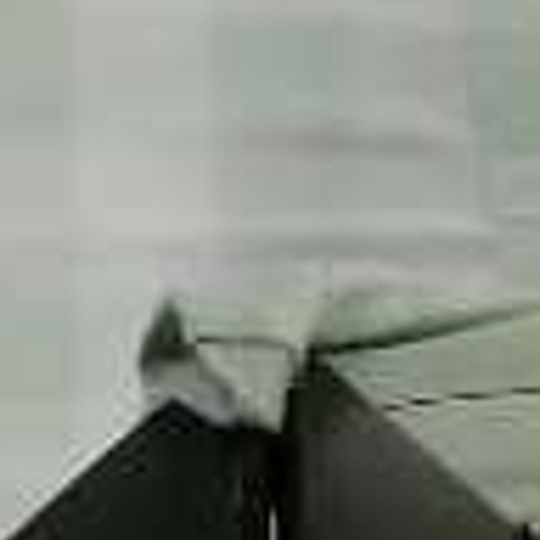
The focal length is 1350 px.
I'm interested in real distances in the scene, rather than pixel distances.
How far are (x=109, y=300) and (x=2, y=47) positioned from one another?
72 millimetres

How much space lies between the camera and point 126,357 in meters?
0.345

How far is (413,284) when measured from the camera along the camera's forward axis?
0.372 meters

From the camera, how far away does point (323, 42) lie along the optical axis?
378 millimetres

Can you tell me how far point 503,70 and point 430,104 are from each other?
0.027m

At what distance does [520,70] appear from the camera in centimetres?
39.6

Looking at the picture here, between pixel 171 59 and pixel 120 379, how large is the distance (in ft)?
0.287

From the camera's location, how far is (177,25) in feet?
1.198

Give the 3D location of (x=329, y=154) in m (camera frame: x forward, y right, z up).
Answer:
(0.372, 0.016, 0.032)

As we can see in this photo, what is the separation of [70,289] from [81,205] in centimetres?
2.2

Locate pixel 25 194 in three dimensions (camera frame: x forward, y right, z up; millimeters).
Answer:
(344, -62, 19)

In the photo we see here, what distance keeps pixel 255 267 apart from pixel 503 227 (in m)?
0.075

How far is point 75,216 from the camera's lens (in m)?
0.347

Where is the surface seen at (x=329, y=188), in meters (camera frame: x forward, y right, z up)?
(0.370, 0.016, 0.022)

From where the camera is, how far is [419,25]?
38.8 cm

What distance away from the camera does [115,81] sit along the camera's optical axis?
357 millimetres

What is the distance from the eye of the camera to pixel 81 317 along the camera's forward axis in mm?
343

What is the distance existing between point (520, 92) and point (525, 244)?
0.150 feet
